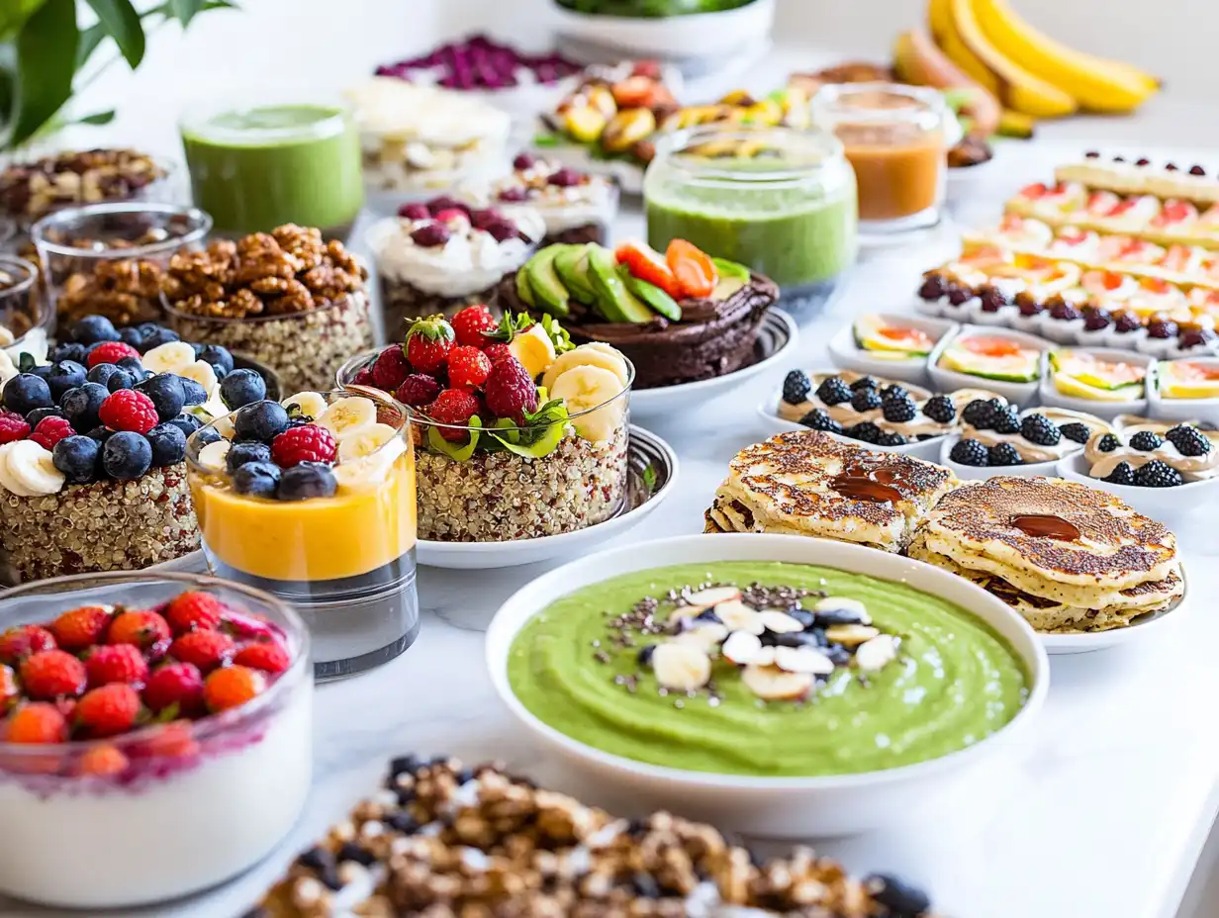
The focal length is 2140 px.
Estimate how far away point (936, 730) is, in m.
0.66
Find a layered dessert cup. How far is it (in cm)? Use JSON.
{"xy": [508, 425], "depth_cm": 77.1}
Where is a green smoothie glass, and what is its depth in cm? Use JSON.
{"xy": [758, 203], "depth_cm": 101.9}
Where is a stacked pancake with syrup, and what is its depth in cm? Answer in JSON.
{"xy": [1054, 552], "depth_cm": 75.2}
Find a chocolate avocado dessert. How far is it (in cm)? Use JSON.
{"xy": [650, 305], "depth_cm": 91.3}
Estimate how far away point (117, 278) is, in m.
0.95
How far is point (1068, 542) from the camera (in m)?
0.76
